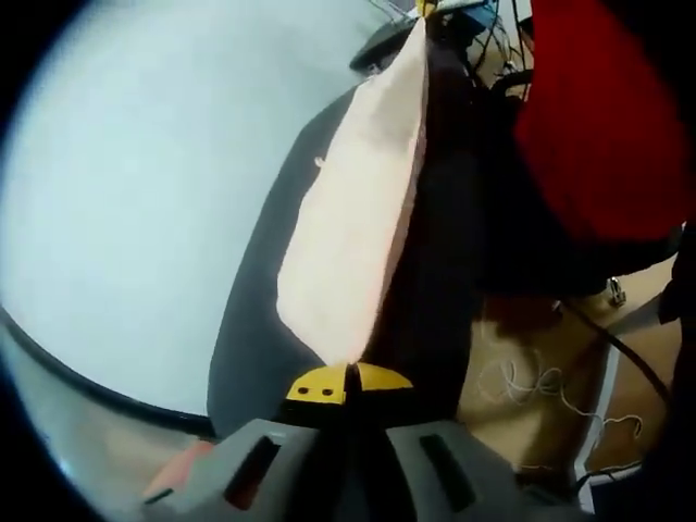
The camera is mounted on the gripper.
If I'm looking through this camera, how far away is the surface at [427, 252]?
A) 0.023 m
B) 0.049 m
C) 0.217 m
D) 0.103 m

C

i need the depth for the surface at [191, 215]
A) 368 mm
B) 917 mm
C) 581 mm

C

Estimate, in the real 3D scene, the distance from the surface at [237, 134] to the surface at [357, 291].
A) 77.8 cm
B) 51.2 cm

A

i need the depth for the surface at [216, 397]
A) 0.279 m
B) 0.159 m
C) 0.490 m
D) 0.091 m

C

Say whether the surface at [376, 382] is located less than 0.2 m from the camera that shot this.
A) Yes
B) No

A

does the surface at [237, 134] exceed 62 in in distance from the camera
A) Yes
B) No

B

